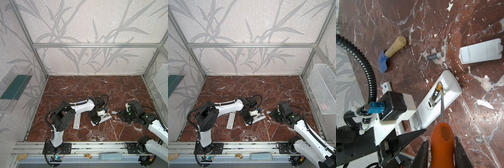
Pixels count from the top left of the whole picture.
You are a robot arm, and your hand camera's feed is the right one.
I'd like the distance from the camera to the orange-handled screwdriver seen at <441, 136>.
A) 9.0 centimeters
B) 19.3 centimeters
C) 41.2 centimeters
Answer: A
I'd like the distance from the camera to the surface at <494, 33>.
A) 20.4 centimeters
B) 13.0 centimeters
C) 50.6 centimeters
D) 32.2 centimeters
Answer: B
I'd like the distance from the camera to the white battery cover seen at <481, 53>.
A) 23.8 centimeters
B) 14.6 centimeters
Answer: B
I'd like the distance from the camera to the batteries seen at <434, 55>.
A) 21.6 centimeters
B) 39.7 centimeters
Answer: A
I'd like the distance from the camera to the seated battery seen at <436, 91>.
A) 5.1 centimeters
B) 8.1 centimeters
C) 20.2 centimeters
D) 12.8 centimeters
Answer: C
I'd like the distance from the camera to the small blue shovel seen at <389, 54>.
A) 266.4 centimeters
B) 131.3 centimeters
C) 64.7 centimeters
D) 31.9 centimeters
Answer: D
